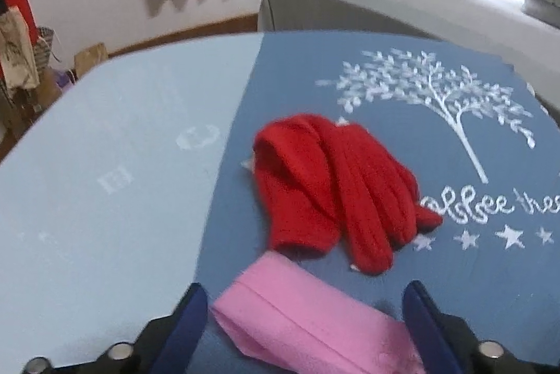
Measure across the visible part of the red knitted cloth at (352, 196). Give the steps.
True span ≈ 10.6 cm
Endpoints: (251, 170), (441, 219)
Span in the image = √((441 − 251)² + (219 − 170)²) = 196 px
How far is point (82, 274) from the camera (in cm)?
14.1
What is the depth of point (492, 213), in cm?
16.6
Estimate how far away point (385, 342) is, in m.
0.105
